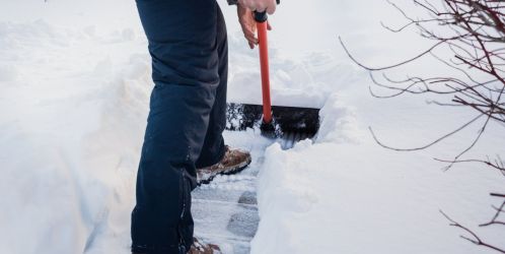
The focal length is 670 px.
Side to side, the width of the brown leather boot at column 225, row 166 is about 0.1 meters.
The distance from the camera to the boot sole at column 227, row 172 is 2.8 meters.
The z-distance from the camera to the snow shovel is 3.1 meters.
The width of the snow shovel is 0.4 meters.
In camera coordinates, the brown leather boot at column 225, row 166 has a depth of 2.8 meters.
